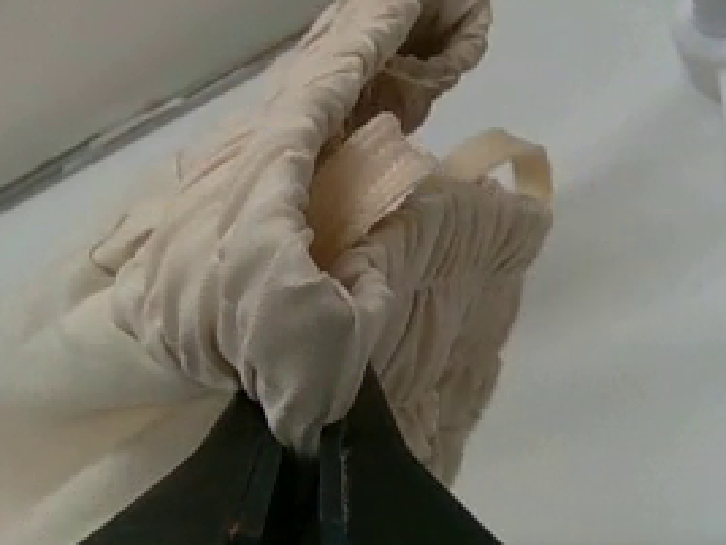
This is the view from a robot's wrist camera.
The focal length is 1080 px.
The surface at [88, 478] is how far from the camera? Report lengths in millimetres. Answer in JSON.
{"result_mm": 166}
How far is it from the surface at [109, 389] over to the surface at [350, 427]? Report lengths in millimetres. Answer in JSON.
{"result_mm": 48}
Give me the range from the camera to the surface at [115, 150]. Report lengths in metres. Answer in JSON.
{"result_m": 0.702}
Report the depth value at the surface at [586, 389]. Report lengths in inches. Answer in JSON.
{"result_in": 15.8}
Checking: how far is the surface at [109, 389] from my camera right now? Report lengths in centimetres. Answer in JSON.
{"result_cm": 14.8}
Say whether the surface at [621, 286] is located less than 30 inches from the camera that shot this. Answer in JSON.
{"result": true}
